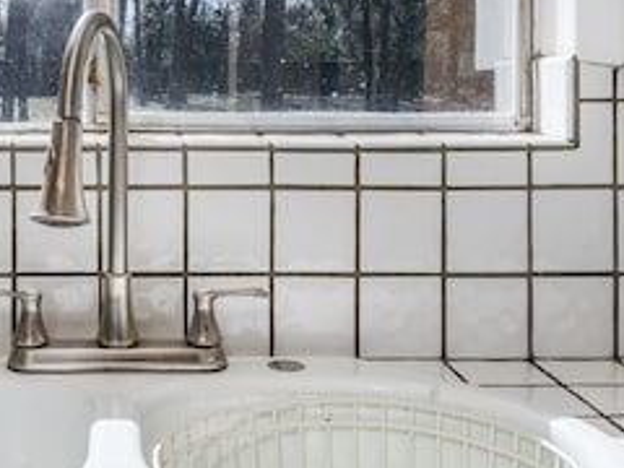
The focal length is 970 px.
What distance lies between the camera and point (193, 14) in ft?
4.42

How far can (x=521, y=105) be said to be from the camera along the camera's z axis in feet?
4.70

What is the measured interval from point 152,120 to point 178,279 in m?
0.25

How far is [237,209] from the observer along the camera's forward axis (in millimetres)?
1240

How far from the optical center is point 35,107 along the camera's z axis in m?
1.33

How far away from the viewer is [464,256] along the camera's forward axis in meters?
1.30

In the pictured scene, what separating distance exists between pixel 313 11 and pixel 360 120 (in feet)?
0.56

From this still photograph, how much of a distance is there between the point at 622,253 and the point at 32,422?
2.54 ft

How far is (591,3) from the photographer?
1.32 meters

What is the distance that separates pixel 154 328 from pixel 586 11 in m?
0.70

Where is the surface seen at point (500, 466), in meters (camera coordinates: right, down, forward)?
(0.19, 0.24, 1.10)

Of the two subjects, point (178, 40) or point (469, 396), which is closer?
point (469, 396)

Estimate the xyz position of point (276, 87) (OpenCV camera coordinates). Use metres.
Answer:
(-0.05, -0.21, 1.38)

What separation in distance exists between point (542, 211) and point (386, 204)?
0.66ft

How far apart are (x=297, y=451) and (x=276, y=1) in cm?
62

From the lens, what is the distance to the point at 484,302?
1315 millimetres

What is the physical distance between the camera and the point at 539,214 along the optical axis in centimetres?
132

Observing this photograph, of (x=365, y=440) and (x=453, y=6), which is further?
(x=453, y=6)

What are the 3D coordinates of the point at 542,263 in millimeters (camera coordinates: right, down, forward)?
(287, 33, 1325)

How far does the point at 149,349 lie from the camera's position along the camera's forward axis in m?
1.16
